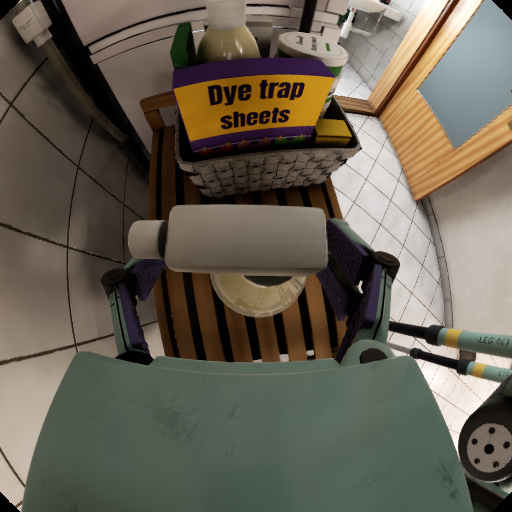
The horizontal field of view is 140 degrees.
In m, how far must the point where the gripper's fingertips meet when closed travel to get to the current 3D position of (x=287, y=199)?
0.220

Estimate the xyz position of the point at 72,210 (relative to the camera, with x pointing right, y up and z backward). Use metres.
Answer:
(-0.412, 0.102, -0.336)

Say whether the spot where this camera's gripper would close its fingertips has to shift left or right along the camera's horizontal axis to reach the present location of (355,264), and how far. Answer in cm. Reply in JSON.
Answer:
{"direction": "right", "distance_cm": 5.4}

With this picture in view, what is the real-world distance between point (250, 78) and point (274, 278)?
158mm

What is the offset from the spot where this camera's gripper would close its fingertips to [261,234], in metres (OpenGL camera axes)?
(0.008, 0.005, 0.060)

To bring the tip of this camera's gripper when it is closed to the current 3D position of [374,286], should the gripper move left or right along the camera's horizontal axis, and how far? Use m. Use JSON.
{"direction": "right", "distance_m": 0.049}

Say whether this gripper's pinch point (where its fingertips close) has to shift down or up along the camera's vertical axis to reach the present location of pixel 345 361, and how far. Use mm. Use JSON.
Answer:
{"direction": "down", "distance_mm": 27}

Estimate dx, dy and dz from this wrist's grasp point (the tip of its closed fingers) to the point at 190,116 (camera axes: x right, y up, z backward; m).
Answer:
(-0.053, 0.124, -0.025)

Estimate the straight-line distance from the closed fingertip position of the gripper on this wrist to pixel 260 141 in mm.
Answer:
156

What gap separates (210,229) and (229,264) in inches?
0.54

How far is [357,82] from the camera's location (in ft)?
4.165

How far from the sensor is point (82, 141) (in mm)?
349

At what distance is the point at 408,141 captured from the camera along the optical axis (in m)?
0.985

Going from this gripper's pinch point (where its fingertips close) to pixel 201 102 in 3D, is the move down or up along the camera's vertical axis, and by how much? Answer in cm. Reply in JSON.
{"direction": "up", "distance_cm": 12.9}

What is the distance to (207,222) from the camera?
0.071 meters

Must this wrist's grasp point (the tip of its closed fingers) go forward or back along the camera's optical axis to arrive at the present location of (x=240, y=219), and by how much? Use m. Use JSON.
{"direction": "back", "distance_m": 0.059}

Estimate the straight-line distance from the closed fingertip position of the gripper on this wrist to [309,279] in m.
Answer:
0.198

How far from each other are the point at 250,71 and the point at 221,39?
56 millimetres

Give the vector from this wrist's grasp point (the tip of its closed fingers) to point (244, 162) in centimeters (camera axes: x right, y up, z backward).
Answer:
(-0.7, 10.2, -8.9)

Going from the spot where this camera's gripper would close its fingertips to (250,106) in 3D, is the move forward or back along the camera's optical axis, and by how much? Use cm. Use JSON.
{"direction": "forward", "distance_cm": 3.0}
